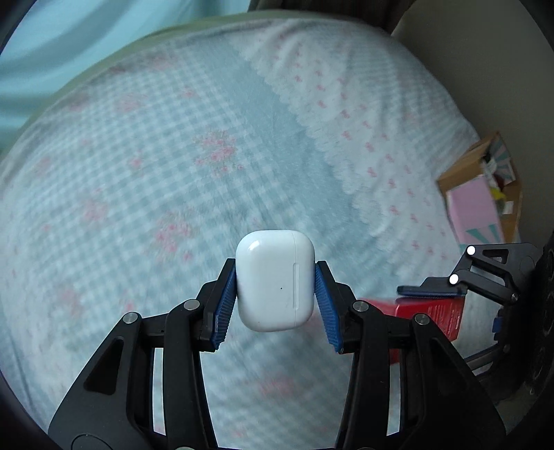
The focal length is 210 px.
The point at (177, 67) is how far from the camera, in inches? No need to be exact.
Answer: Approximately 10 inches.
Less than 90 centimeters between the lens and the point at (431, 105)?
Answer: yes
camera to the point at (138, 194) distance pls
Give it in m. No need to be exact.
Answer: Approximately 0.19 meters.
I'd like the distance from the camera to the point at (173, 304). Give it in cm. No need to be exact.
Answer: 18 centimeters from the camera.
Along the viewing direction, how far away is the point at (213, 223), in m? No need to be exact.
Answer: About 0.21 meters from the camera.
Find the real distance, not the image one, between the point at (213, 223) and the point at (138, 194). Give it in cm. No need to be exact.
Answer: Around 9 centimeters.
